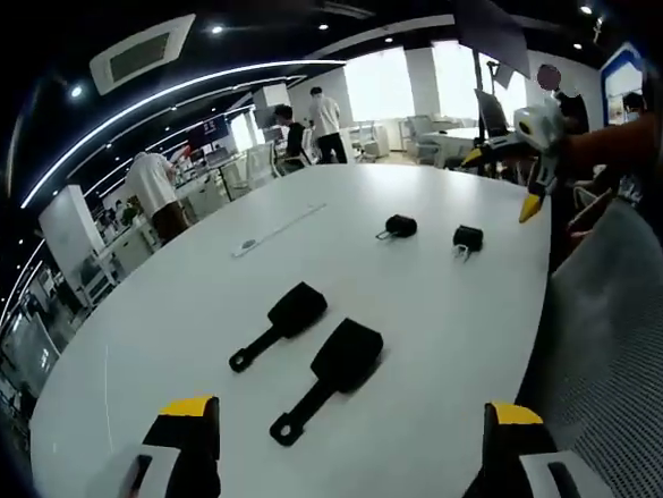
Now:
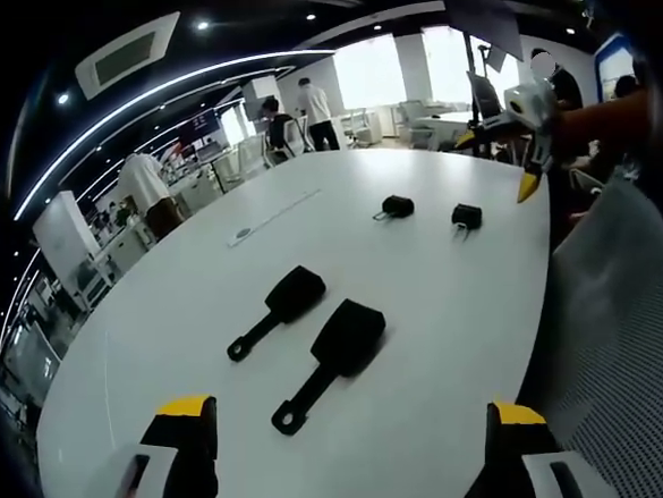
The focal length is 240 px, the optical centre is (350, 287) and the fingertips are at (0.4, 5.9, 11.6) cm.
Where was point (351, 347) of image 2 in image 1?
[349, 365]
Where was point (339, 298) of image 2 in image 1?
[339, 317]
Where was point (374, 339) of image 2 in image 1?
[372, 358]
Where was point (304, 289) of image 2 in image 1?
[306, 306]
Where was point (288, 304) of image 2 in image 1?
[290, 320]
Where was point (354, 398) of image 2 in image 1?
[352, 412]
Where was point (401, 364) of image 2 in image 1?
[398, 382]
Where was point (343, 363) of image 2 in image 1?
[342, 380]
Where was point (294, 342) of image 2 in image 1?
[294, 356]
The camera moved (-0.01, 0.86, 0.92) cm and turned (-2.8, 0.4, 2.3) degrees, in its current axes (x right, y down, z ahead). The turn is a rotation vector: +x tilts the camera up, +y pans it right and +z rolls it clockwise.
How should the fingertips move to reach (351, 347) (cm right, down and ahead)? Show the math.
Same point in image 1: (349, 365)
Lens distortion: small
Corrected for the turn = (349, 365) rotated by (2.8, -0.4, -2.3) degrees = (350, 352)
Shift in y = 352 - 347 = 5 px, too small to triangulate
Estimated depth ≈ 22.9 cm
Right of the camera ≈ 0.2 cm
Down from the camera ≈ 5.9 cm
From the fingertips = (right, down, depth) - fingertips = (0.2, 5.9, 22.9) - (0.4, 5.9, 11.6) = (-0.2, 0.0, 11.3) cm
Would the fingertips close on that exact spot? no
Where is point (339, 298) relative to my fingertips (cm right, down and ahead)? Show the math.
Same point in image 1: (339, 317)
Lens distortion: small
Corrected for the turn = (339, 317) rotated by (2.8, -0.4, -2.3) degrees = (338, 306)
Shift in y = 306 - 298 = 8 px, too small to triangulate
Estimated depth ≈ 31.6 cm
Right of the camera ≈ -1.4 cm
Down from the camera ≈ 1.6 cm
From the fingertips = (right, down, depth) - fingertips = (-1.4, 1.6, 31.6) - (0.4, 5.9, 11.6) = (-1.8, -4.3, 20.0) cm
Would the fingertips close on that exact spot? no
